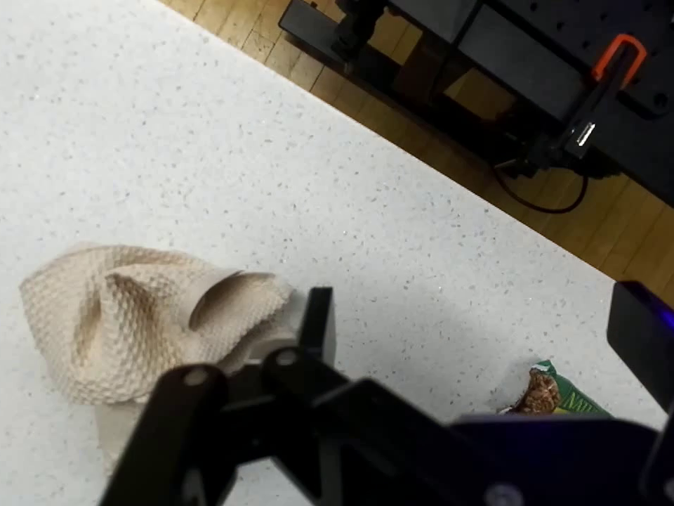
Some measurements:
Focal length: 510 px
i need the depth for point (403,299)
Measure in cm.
Around 35.8 cm.

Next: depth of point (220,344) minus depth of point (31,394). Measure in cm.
Around -6.8 cm.

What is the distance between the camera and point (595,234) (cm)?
Around 124.6 cm.

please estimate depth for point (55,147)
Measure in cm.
Around 34.2 cm.

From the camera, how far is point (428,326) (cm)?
Around 36.1 cm.

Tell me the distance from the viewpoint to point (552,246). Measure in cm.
Around 35.8 cm.

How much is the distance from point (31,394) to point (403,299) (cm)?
Around 25.9 cm.

